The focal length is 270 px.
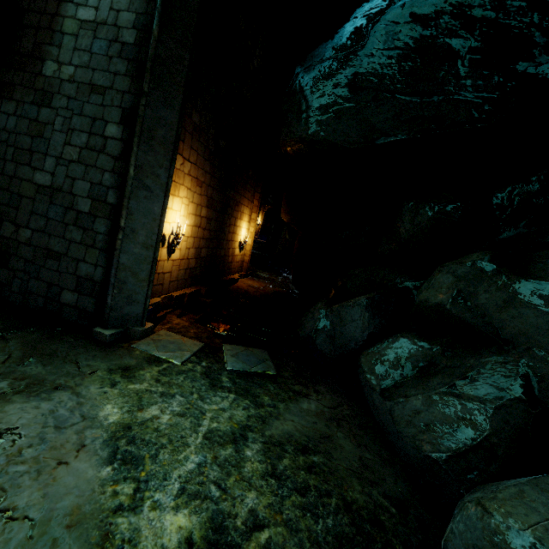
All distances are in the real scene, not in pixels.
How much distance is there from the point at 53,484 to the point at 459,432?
4866 millimetres

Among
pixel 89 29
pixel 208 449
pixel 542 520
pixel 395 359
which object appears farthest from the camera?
pixel 89 29

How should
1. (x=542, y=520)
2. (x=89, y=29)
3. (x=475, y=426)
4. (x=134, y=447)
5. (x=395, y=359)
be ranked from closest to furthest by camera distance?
(x=542, y=520) < (x=134, y=447) < (x=475, y=426) < (x=395, y=359) < (x=89, y=29)

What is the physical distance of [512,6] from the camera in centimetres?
482

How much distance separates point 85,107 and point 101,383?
565cm

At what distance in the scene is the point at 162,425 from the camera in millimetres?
3697

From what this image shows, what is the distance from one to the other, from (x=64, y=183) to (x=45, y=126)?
136 centimetres

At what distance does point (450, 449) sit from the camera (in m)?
3.76

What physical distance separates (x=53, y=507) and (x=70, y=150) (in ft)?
20.8

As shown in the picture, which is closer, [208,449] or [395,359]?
[208,449]

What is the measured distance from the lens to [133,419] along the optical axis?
12.0 feet

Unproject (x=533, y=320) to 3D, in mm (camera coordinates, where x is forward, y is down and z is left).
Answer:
(3830, 640, -3609)

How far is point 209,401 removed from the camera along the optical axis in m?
4.46

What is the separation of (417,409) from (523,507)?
6.22 ft

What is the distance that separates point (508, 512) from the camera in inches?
97.8

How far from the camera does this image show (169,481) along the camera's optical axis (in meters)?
2.96

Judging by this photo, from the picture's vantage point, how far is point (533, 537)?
227cm

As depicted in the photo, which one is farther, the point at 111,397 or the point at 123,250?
the point at 123,250

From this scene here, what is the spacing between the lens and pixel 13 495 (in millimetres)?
2434

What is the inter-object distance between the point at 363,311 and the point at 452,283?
1.90 metres

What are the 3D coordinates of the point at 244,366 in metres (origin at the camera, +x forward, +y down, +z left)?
(5.80, 1.95, 0.63)

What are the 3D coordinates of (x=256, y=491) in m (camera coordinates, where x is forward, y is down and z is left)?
(3.15, 2.50, 0.21)

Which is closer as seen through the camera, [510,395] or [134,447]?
[134,447]
